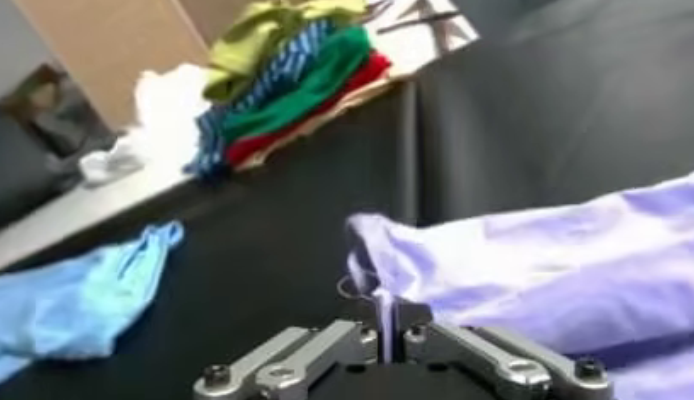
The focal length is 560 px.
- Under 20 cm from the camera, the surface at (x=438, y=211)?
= no
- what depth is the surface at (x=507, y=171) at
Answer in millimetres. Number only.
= 384
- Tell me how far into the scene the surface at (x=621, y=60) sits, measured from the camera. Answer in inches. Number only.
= 16.5
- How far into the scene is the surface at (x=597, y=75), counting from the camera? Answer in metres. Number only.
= 0.420
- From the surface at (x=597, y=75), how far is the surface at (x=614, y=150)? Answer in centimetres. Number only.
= 10.5
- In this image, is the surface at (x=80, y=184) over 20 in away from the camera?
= yes
